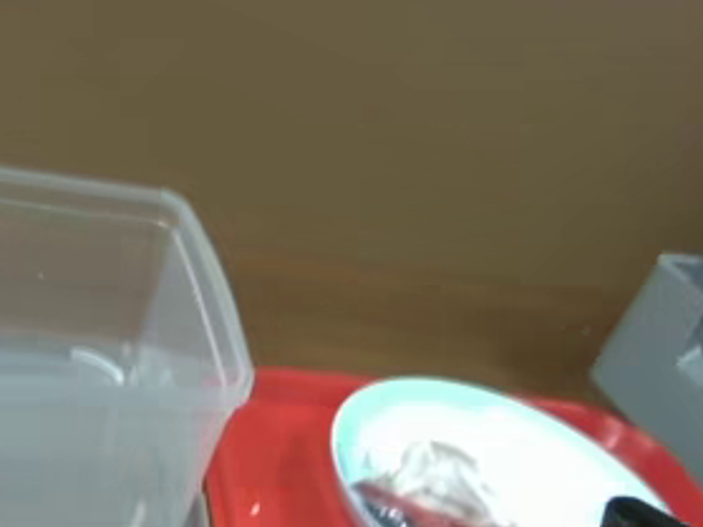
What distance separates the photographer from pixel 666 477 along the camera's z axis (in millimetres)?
530

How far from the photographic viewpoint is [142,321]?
460mm

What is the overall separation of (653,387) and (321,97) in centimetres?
31.0

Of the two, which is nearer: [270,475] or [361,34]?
[270,475]

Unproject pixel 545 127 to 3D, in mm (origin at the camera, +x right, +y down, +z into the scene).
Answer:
(156, -113, 715)

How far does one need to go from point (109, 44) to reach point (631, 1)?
1.346 ft

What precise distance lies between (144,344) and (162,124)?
8.26 inches

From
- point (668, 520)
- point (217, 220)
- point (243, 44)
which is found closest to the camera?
point (668, 520)

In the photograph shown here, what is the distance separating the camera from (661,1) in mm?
697

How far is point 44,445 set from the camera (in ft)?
0.916

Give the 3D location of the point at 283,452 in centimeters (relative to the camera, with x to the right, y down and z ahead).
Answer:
(-3.8, 10.1, 44.0)

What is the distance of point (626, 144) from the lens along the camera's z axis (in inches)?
29.56

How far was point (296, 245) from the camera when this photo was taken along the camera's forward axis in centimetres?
68.7

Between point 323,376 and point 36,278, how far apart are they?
17.8cm

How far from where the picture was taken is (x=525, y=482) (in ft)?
1.568

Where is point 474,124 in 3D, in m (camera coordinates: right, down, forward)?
(0.096, -0.113, 0.693)

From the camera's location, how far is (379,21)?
62.3 cm

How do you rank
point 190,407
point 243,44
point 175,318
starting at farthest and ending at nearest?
point 243,44, point 175,318, point 190,407

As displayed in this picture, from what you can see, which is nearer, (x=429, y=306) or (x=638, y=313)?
(x=638, y=313)

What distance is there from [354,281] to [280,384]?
208 mm

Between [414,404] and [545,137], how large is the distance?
31.5 centimetres

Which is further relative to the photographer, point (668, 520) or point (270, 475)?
point (270, 475)

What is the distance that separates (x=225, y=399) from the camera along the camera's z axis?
0.963 ft
